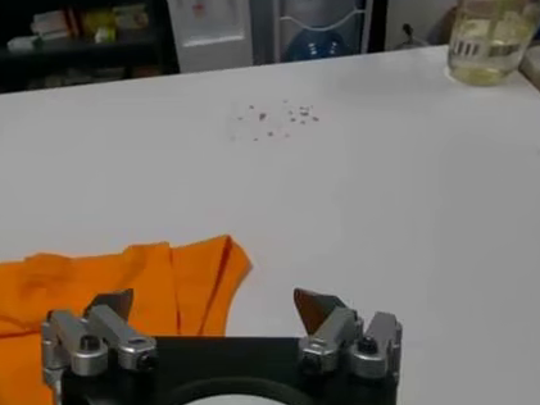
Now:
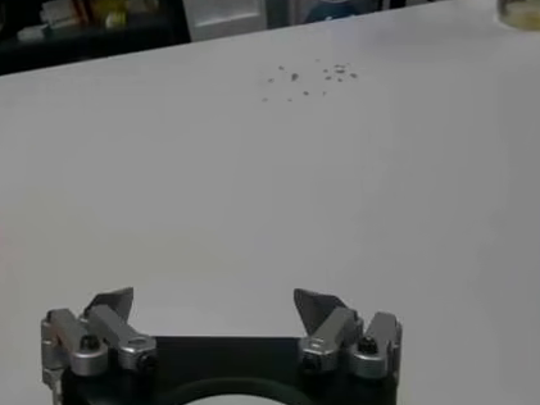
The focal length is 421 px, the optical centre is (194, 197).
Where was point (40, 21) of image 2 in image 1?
[31, 32]
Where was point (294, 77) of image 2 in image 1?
[262, 117]
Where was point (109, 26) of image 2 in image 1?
[99, 41]
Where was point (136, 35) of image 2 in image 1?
[125, 51]
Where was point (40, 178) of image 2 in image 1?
[20, 204]
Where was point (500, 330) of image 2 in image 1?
[414, 366]
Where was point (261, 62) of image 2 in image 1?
[234, 99]
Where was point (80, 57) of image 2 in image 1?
[69, 68]
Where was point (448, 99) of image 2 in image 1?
[396, 148]
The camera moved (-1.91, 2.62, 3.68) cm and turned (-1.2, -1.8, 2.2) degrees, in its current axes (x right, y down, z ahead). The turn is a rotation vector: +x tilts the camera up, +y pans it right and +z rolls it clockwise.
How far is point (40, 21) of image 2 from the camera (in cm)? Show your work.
Same point in image 1: (31, 32)
Lens distortion: small
With the camera's turn undone = (31, 32) rotated by (1.2, 1.8, -2.2) degrees = (38, 30)
Shift in y = 30 - 21 = 9 px, too small to triangulate
Estimated depth ≈ 197.9 cm
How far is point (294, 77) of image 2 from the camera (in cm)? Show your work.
Same point in image 1: (262, 117)
Lens distortion: small
With the camera's turn undone = (262, 117) rotated by (1.2, 1.8, -2.2) degrees = (273, 105)
Shift in y = 105 - 77 = 28 px
Pixels from centre = 105 - 197 = -92 px
Depth = (focal length · move down - pixels from centre · move ahead) / shift = (421 · 2.62 - (-92) · 3.68) / 28 = (1103.02 - (-338.56)) / 28 = 1441.58 / 28 = 51.5 cm
